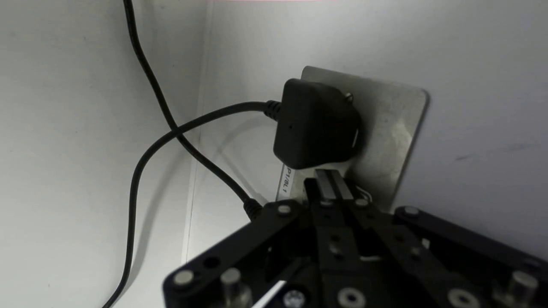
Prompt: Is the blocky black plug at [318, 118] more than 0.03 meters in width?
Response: yes

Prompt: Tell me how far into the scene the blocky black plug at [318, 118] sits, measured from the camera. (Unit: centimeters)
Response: approx. 15.1 centimeters

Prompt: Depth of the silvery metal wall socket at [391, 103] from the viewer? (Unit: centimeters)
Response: approx. 14.1 centimeters

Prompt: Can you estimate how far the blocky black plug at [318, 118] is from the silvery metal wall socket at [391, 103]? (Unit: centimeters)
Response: approx. 3.5 centimeters

